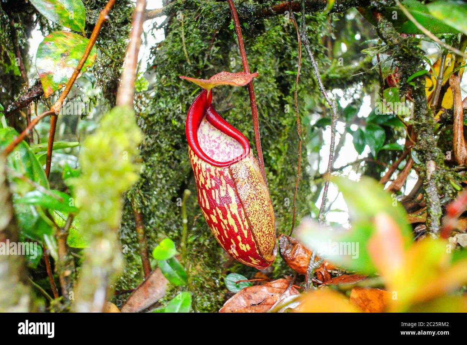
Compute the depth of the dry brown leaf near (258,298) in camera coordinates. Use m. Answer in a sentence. In this image, the depth of the dry brown leaf near (258,298) is roughly 0.35 m.
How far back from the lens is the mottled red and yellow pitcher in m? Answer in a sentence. From the lens, the mottled red and yellow pitcher is about 0.35 m away.
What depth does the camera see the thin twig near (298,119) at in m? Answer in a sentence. The distance between the lens and the thin twig near (298,119) is 0.39 m.
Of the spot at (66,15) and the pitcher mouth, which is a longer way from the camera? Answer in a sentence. As for the spot at (66,15) and the pitcher mouth, the farther away is the pitcher mouth.
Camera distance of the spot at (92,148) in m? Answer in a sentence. The spot at (92,148) lies at roughly 0.19 m from the camera.
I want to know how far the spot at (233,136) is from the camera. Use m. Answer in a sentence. From the viewpoint of this photo, the spot at (233,136) is 0.40 m away.
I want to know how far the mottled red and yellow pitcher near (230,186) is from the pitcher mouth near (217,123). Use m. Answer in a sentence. The pitcher mouth near (217,123) lies at a distance from the mottled red and yellow pitcher near (230,186) of about 0.08 m.
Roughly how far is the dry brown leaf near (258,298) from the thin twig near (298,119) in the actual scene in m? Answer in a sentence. From the dry brown leaf near (258,298) to the thin twig near (298,119) it is 0.17 m.
